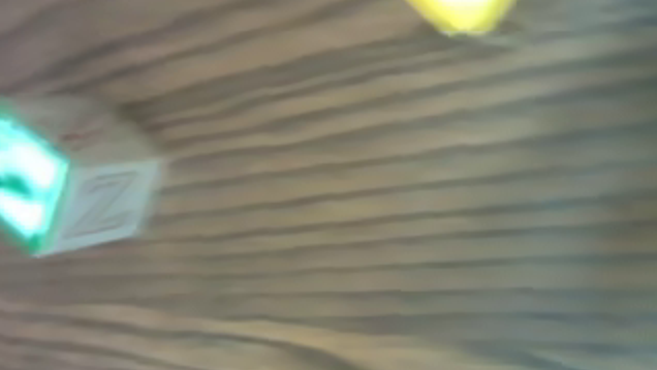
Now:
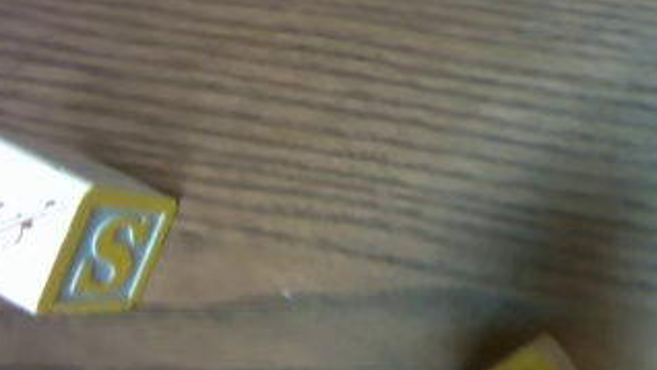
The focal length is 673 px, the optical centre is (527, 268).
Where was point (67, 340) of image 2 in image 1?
[106, 16]
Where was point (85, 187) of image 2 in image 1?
out of view
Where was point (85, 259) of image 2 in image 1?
out of view
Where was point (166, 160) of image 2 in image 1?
out of view
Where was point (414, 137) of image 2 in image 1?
out of view
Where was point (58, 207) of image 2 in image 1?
out of view
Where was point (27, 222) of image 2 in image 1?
out of view
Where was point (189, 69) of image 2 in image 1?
out of view
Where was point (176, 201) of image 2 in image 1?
out of view
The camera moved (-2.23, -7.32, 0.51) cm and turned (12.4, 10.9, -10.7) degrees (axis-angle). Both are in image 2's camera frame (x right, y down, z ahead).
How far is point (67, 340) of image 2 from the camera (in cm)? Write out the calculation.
In image 1: (106, 16)
Lens distortion: small
Without the rotation = (106, 16) rotated by (-12.4, -10.9, 10.7) degrees = (-9, 59)
Parallax in y = 59 - 340 = -281 px
Pixels from centre = 59 - 268 = -209 px
Depth = (focal length × move down - pixels from centre × move ahead) / parallax = (673 × (-7.32) - (-209) × 0.51) / (-281) = (-4926.36 - (-106.59)) / (-281) = -4819.77 / (-281) = 17.2 cm
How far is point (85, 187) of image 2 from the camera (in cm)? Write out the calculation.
In image 1: out of view, so can't triangulate
Depth by eye ≈ 13.6 cm
